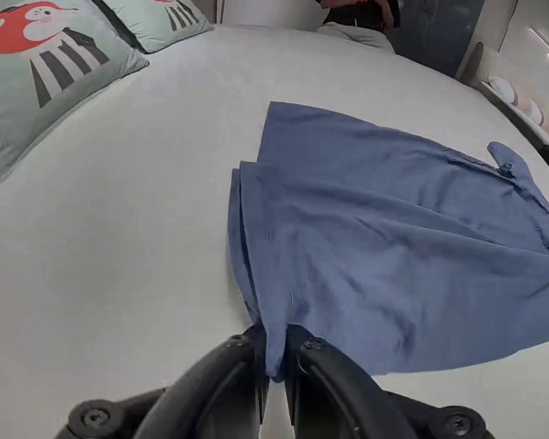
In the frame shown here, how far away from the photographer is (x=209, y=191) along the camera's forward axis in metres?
0.213

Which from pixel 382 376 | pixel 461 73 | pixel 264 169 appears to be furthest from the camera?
pixel 461 73

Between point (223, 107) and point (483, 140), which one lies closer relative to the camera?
point (223, 107)

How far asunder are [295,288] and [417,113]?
0.447m

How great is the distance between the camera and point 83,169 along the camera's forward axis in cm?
22.1

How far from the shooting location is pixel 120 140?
0.255 m

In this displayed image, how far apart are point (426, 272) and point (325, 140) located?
19.0 centimetres

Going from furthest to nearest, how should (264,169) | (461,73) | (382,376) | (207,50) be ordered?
1. (461,73)
2. (207,50)
3. (264,169)
4. (382,376)

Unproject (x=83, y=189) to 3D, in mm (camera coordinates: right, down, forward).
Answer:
(-207, -35, 203)

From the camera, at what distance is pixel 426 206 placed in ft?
0.733

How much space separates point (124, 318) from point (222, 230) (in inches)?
4.07

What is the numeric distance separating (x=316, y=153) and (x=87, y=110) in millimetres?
403

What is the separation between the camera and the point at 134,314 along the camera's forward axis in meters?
0.142

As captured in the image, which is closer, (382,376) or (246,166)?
(382,376)

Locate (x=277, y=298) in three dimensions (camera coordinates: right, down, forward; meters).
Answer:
(0.002, 0.051, 0.149)

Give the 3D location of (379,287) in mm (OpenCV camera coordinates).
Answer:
(79, 51, 163)

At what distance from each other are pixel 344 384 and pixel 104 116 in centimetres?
43.2

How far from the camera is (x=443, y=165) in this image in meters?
0.279

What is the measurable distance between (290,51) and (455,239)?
2.079ft

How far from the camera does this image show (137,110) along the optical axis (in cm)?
30.3

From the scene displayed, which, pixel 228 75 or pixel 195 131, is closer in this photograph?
pixel 195 131

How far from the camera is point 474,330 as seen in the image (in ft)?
0.474

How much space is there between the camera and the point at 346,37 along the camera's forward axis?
1.060 metres
